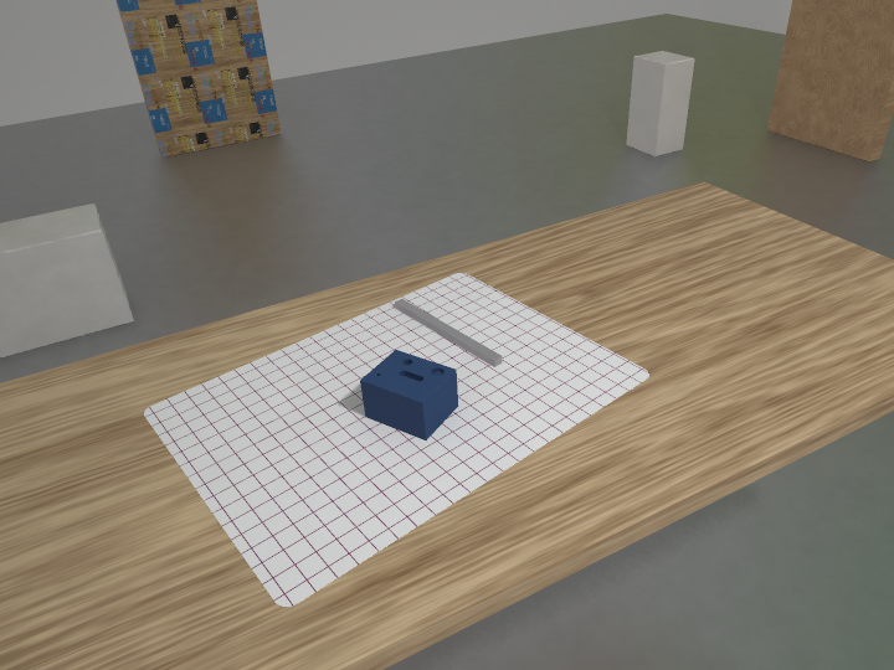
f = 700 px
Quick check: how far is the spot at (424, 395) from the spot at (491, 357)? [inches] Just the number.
5
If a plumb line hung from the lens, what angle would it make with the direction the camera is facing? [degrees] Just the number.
57
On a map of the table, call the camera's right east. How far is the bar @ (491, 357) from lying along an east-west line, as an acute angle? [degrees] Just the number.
49
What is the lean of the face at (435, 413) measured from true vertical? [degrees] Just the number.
0
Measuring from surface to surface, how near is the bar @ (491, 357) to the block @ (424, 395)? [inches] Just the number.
3
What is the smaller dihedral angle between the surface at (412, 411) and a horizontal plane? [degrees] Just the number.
90
